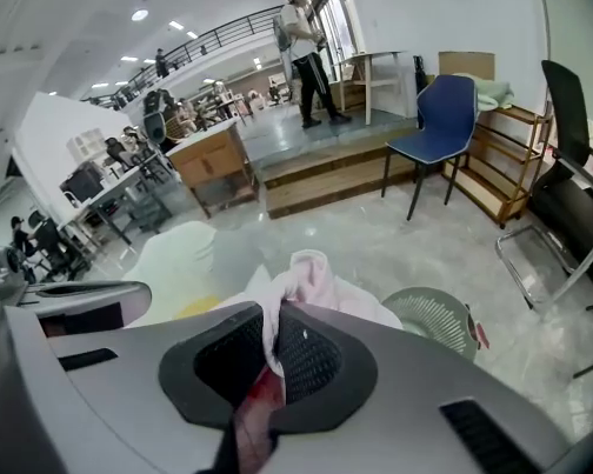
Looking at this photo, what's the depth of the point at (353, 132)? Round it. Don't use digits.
Five feet
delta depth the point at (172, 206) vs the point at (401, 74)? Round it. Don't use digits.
Two feet
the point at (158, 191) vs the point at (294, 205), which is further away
The point at (158, 191)
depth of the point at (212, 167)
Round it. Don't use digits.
Four feet
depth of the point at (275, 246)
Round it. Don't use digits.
Four feet
